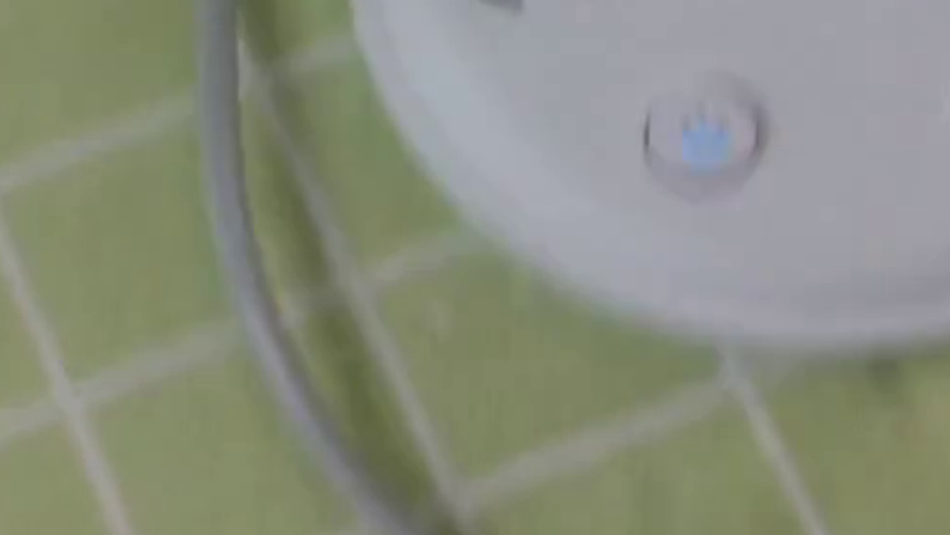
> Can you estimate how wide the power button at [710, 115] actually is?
It measures about 16 mm.
